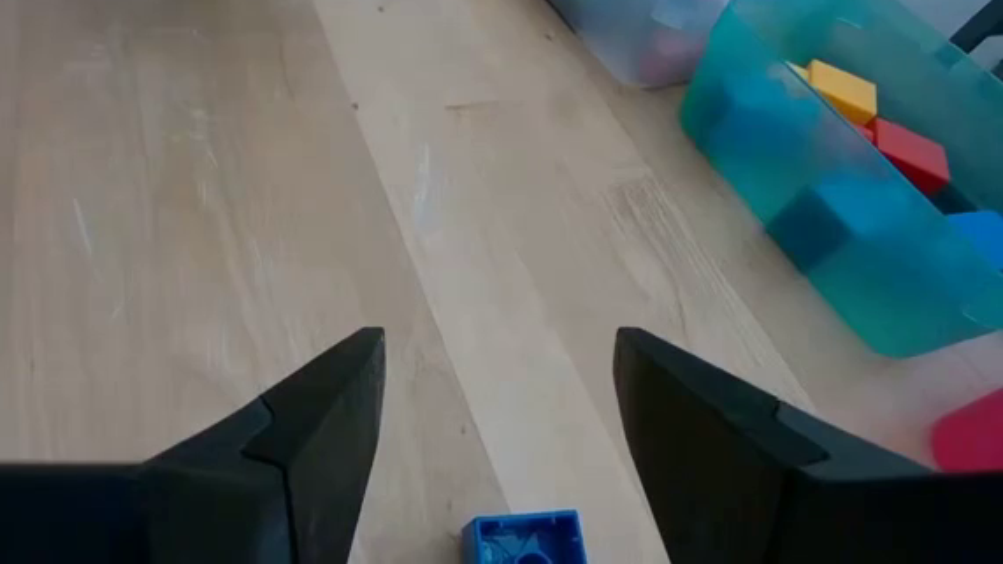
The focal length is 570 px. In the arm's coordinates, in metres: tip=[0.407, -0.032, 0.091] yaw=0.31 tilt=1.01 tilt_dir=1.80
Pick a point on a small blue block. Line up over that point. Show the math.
Small blue block: at (526, 538)
Going straight down, the gripper lands at: (439, 484)
Gap right in the image ≈ 0.024 m
Gap up in the image ≈ -0.017 m
Image right, in the arm's axes = (cos(yaw), sin(yaw)) = (cos(0.31), sin(0.31)) = (0.952, 0.305)
Image up, in the arm's axes = (-sin(yaw), cos(yaw)) = (-0.305, 0.952)
Move = gap right × image right + gap up × image up = 0.024 × (0.952, 0.305) + (-0.017) × (-0.305, 0.952) = (0.028, -0.009) m
Goal = tip + move = (0.407, -0.032) + (0.028, -0.009) = (0.435, -0.041) m
Distance to move = √(0.028² + (-0.009)²) = 0.029 m
Lined up before the move (within 0.02 m)? 0.029 ≥ 0.02, so no
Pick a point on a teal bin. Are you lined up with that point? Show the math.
Teal bin: at (896, 271)
Going straight down, the gripper lands at: (439, 484)
Gap right in the image ≈ 0.186 m
Gap up in the image ≈ 0.084 m
Image right, in the arm's axes = (cos(yaw), sin(yaw)) = (cos(0.31), sin(0.31)) = (0.952, 0.305)
Image up, in the arm's axes = (-sin(yaw), cos(yaw)) = (-0.305, 0.952)
Move = gap right × image right + gap up × image up = 0.186 × (0.952, 0.305) + 0.084 × (-0.305, 0.952) = (0.151, 0.137) m
Goal = tip + move = (0.407, -0.032) + (0.151, 0.137) = (0.558, 0.105) m
Distance to move = √(0.151² + 0.137²) = 0.204 m
Lined up (within 0.02 m)? 0.204 ≥ 0.02, so no
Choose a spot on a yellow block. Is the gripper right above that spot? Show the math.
Yellow block: at (847, 90)
Going straight down, the gripper lands at: (439, 484)
Gap right in the image ≈ 0.222 m
Gap up in the image ≈ 0.211 m
Image right, in the arm's axes = (cos(yaw), sin(yaw)) = (cos(0.31), sin(0.31)) = (0.952, 0.305)
Image up, in the arm's axes = (-sin(yaw), cos(yaw)) = (-0.305, 0.952)
Move = gap right × image right + gap up × image up = 0.222 × (0.952, 0.305) + 0.211 × (-0.305, 0.952) = (0.147, 0.269) m
Goal = tip + move = (0.407, -0.032) + (0.147, 0.269) = (0.554, 0.237) m
Distance to move = √(0.147² + 0.269²) = 0.307 m
Lined up (within 0.02 m)? 0.307 ≥ 0.02, so no
